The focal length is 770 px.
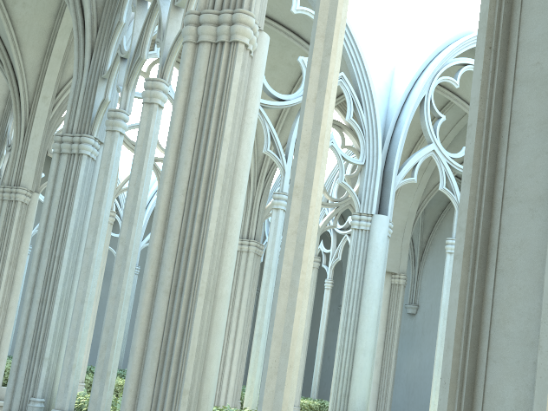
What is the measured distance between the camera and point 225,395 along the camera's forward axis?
15.3 m

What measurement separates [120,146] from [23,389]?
3204 millimetres

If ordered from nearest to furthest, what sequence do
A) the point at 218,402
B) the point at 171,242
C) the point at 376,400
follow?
1. the point at 171,242
2. the point at 218,402
3. the point at 376,400

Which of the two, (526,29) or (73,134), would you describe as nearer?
(526,29)

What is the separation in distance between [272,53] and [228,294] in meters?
10.0

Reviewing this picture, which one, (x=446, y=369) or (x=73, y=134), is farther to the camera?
(x=73, y=134)

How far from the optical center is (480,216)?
2.50 meters

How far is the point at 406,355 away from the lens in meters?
23.4

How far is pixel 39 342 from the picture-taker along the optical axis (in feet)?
30.7

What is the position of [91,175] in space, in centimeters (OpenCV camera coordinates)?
(-232, -37, 1000)

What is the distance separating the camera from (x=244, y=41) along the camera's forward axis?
227 inches

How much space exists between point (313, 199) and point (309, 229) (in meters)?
0.17

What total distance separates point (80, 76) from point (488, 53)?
8323 mm

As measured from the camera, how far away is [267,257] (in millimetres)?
11177

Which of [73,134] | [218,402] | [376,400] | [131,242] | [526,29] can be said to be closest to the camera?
[526,29]

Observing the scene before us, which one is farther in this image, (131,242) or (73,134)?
(73,134)

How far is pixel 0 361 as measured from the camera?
13581 mm

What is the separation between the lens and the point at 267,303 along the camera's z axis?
1101 centimetres

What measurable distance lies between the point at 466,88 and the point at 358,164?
12.6 feet

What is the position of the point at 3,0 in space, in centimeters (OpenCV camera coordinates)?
(-454, -344, 1349)

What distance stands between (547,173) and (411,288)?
71.5ft

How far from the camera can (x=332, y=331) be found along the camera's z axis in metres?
27.5

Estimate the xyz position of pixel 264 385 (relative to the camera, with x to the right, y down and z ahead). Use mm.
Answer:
(-49, 955, 4049)
